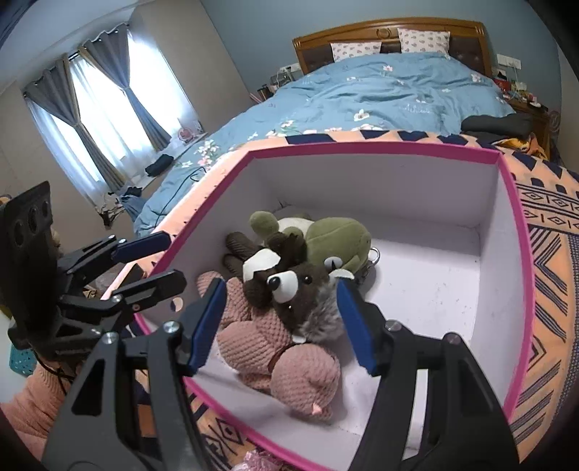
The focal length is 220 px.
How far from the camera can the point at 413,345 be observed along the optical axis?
6.0cm

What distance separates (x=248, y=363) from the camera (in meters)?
0.163

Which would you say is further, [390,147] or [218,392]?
[390,147]

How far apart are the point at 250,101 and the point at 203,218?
2898 millimetres

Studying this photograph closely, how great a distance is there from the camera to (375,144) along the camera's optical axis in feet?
0.617

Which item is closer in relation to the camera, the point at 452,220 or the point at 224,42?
the point at 452,220

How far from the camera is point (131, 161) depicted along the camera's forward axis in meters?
1.993

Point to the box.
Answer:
[507,202]

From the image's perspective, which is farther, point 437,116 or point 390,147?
point 437,116

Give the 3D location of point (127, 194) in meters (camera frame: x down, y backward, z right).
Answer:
(-0.325, -1.830, -1.526)

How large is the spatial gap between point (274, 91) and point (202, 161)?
1547 mm

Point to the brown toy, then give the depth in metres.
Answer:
[289,286], 0.166 metres

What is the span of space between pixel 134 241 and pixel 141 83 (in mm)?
2629

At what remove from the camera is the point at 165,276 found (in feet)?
0.402

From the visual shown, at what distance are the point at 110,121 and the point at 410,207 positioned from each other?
8.697 feet

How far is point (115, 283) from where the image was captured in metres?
0.423

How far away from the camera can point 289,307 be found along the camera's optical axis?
167 millimetres

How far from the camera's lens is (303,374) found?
0.124 metres

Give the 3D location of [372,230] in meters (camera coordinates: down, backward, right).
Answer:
(0.005, -0.247, 0.109)
